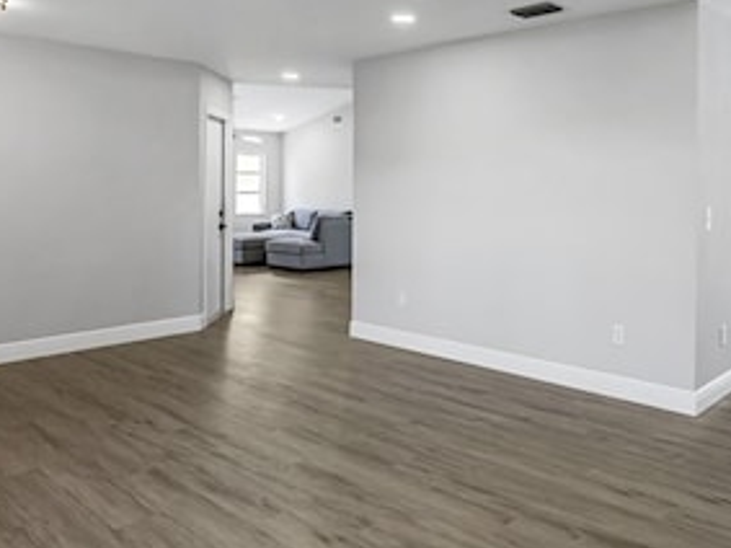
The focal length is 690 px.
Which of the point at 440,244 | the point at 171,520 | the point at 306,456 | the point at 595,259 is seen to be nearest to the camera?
the point at 171,520

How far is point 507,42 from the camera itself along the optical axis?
16.6ft

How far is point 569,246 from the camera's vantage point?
15.8ft

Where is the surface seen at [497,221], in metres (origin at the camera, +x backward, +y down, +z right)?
(-5.32, -0.43, 1.06)

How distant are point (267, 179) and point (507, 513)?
12328 mm

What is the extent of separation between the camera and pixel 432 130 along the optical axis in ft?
18.9

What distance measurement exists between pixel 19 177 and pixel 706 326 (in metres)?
5.36

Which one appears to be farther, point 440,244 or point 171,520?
point 440,244

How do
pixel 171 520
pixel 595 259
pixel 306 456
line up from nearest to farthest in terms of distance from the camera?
pixel 171 520
pixel 306 456
pixel 595 259

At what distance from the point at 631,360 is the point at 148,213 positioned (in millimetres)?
4476

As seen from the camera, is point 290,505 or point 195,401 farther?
point 195,401

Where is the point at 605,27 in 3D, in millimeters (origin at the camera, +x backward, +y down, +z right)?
(-4411, -1700, 1662)

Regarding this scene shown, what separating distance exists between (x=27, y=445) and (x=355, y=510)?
203cm

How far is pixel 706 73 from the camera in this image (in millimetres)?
4055

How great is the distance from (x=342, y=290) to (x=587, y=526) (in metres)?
6.79

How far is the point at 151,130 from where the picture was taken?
662cm

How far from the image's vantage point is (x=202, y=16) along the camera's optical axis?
4840 mm

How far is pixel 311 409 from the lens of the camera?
4655mm

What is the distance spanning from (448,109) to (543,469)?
310 cm

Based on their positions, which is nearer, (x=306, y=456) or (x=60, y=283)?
(x=306, y=456)

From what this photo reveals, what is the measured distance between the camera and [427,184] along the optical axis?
5.87 metres

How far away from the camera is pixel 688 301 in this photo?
4179mm

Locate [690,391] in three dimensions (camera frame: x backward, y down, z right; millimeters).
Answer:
(-4255, 736, 2080)
